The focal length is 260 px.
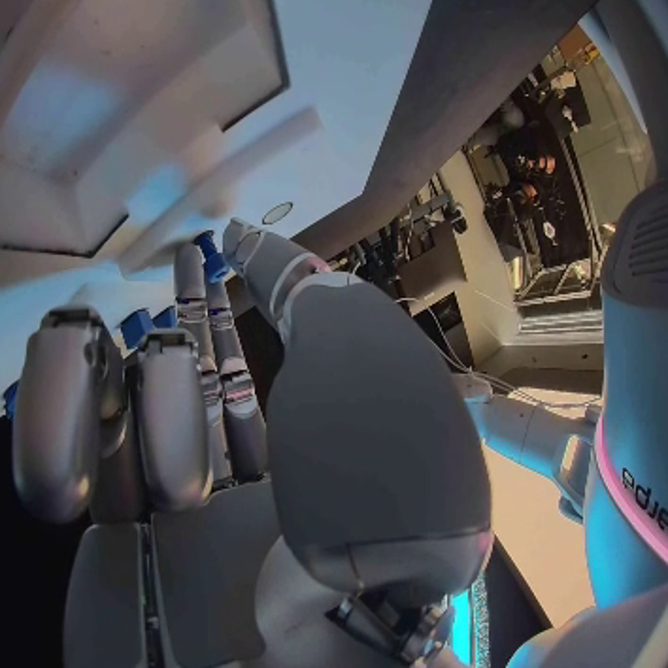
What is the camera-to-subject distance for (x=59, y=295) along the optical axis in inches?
2.73

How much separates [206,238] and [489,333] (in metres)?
3.68

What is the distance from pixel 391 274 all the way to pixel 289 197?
2.332 ft

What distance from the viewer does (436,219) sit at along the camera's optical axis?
62.49 inches

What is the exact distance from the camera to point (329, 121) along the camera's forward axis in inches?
4.04

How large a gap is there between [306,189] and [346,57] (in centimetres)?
8.6

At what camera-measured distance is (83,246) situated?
0.140 feet

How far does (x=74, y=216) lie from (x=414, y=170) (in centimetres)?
33.5

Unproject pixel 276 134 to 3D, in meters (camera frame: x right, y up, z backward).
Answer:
(-0.020, 0.063, -0.087)

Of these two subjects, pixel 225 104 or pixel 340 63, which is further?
pixel 340 63

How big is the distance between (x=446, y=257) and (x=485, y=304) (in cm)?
197.6

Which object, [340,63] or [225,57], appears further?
[340,63]

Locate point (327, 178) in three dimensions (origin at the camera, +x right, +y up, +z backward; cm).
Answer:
(-0.2, 8.4, -16.1)

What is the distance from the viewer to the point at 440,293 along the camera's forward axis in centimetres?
159.2

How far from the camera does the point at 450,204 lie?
1.37m

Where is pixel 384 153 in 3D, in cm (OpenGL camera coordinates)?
(4.5, 11.5, -18.7)

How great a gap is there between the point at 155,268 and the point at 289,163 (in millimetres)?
84

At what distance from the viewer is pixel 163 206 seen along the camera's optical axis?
0.08 metres

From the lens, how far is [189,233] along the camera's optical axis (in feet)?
0.34

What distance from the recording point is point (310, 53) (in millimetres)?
61
